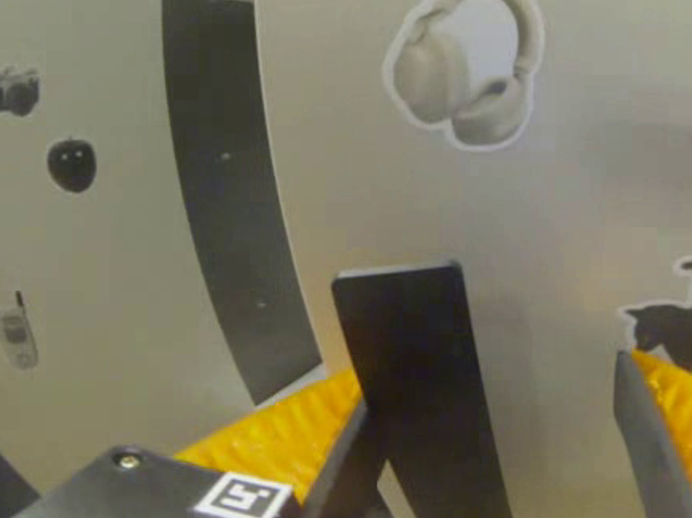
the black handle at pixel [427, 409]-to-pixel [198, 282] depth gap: 28.3 cm
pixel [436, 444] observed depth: 14.3 cm
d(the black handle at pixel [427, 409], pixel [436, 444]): 1.6 cm
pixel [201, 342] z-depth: 42.3 cm
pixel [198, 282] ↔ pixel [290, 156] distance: 30.6 cm
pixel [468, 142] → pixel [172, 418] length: 37.5 cm
